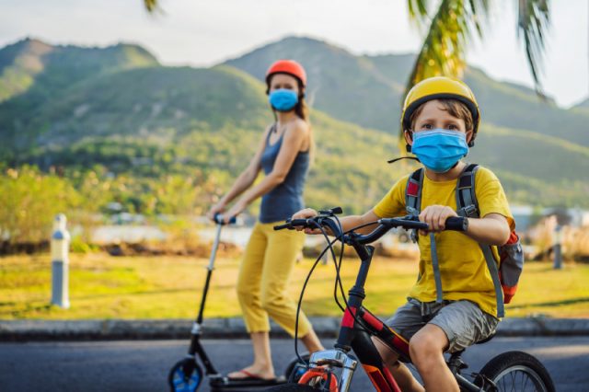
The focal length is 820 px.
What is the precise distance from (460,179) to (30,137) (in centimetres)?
4922

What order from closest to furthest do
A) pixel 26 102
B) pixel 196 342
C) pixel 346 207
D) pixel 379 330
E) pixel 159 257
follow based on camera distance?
pixel 379 330
pixel 196 342
pixel 159 257
pixel 346 207
pixel 26 102

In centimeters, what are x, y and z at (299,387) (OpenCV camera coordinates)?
(2, 65, 278)

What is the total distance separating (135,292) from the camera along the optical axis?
9.32m

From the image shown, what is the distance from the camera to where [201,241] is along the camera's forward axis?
13242mm

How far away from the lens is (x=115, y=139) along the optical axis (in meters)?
46.4

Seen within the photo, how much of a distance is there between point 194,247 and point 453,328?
1004 centimetres

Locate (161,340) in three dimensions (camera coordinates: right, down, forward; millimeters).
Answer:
(-1189, 1288, 7344)

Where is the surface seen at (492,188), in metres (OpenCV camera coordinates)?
(0.79, -0.03, 3.28)

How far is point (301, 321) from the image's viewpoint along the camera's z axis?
540 cm

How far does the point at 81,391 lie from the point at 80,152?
37.5m

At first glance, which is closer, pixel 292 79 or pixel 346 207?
pixel 292 79

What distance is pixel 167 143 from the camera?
153ft

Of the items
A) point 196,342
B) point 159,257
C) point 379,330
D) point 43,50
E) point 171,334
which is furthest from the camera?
point 43,50

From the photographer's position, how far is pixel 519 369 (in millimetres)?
3656

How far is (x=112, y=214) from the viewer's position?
16.1 meters

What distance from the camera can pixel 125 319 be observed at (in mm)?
7434

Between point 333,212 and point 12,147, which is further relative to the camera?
point 12,147

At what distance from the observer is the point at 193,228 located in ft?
43.9

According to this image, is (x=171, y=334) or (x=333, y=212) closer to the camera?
(x=333, y=212)

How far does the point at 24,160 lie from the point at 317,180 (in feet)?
48.4

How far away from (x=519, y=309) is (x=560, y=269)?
154 inches

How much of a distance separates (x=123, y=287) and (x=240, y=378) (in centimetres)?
445
